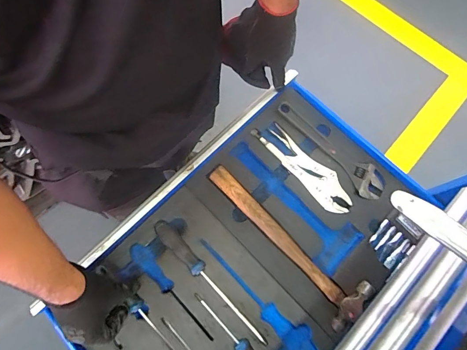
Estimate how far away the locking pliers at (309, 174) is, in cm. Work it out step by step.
Opposite edges: (270, 127), (350, 211)
Real span parallel to the image plane ~ 21.6 cm
Apparent span = sqrt((350 - 270)**2 + (211 - 127)**2) = 116 px
Focal length ~ 350 px
Depth = focal length * real span / apparent span = 350 * 21.6 / 116 = 65.2 cm
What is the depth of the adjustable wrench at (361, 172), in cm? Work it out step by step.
Opposite edges: (286, 103), (378, 199)
Real span parallel to the image plane ~ 25.2 cm
Apparent span = sqrt((378 - 286)**2 + (199 - 103)**2) = 133 px
Depth = focal length * real span / apparent span = 350 * 25.2 / 133 = 66.3 cm
